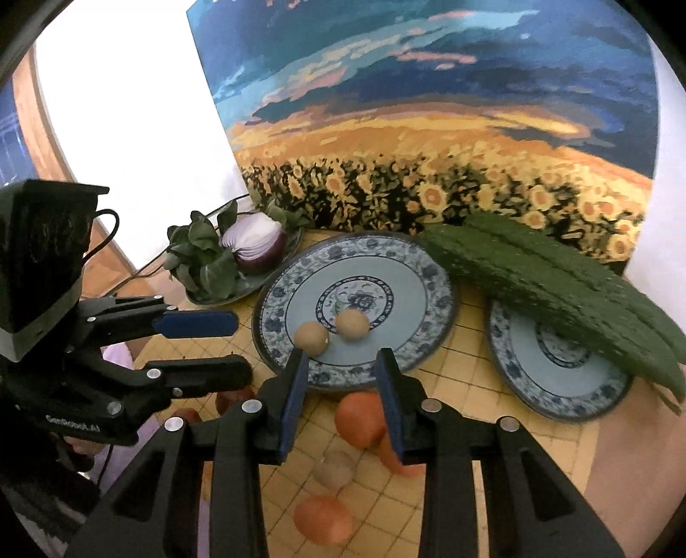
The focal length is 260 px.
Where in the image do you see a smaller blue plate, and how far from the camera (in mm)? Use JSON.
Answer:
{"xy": [553, 378], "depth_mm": 131}

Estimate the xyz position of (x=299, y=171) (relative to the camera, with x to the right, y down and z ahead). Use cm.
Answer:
(-5.3, -13.9, 29.2)

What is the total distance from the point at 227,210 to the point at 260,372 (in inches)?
8.04

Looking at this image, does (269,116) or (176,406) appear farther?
(269,116)

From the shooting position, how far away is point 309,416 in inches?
6.72

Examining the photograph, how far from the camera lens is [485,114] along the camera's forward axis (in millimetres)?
150

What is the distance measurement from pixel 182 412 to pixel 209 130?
1.461ft

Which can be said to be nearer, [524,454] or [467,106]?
[524,454]

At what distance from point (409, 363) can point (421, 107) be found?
19.8 cm

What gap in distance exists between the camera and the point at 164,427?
59mm

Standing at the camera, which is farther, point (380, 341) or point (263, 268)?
point (263, 268)

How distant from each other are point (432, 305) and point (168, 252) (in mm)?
296

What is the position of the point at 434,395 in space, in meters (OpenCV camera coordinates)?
(0.060, 0.072, 0.158)

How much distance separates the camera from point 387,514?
0.111 metres

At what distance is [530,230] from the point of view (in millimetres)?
168

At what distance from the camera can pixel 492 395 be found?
145mm

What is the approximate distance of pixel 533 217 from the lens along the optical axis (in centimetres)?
18.3

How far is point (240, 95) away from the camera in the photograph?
9.51 inches
